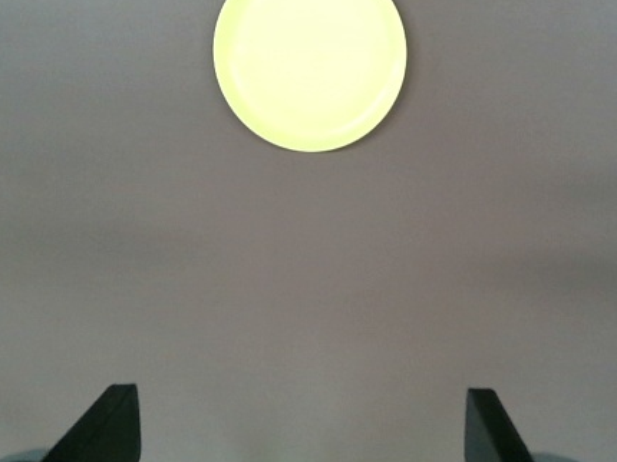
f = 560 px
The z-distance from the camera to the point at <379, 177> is 57 centimeters.
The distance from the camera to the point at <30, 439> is 75 centimeters.
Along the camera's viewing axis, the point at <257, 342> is 65 centimeters out.
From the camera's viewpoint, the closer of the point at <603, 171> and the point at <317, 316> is the point at <603, 171>.
